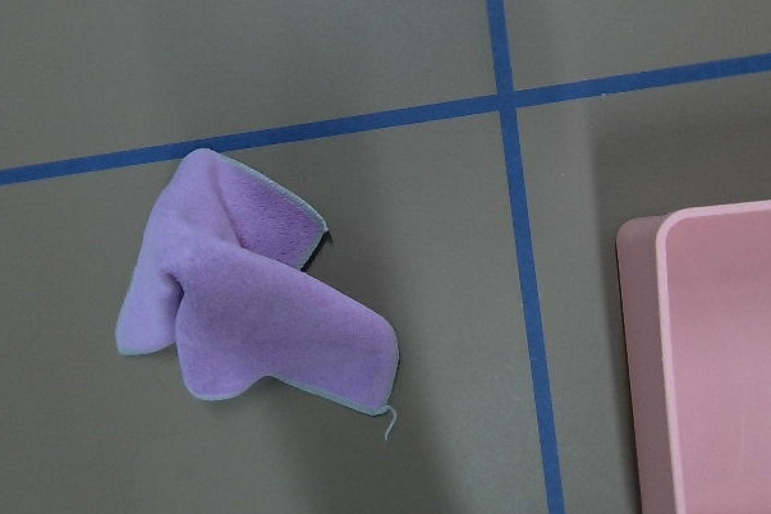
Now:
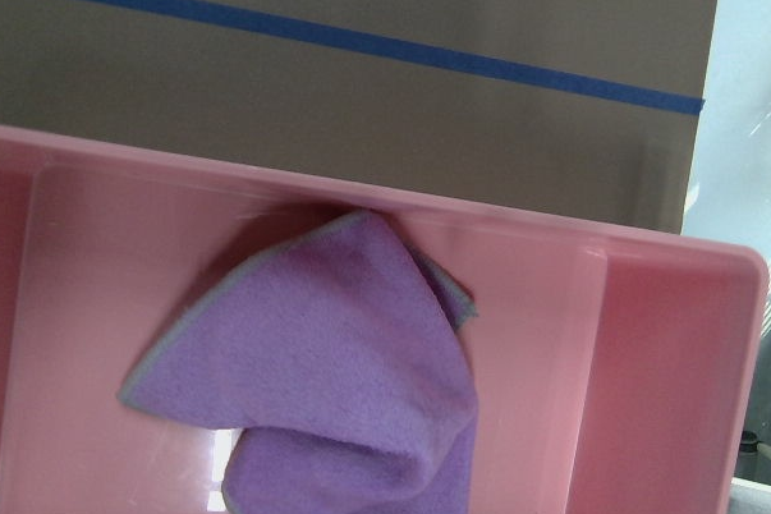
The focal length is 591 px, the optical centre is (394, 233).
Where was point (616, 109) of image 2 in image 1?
out of view
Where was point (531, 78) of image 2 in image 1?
out of view
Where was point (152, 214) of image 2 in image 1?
[716, 242]
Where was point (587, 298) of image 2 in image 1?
out of view
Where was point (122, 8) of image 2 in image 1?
[652, 87]
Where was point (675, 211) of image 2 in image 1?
out of view
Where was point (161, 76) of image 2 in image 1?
[695, 130]
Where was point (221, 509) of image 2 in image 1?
out of view
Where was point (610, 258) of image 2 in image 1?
out of view
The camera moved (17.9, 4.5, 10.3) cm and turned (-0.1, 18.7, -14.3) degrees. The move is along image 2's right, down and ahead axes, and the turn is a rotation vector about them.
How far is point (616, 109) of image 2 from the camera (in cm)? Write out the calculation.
In image 1: out of view, so can't triangulate
Depth ~ 33.6 cm
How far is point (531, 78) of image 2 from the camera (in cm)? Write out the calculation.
In image 1: out of view, so can't triangulate
Depth ~ 32.3 cm
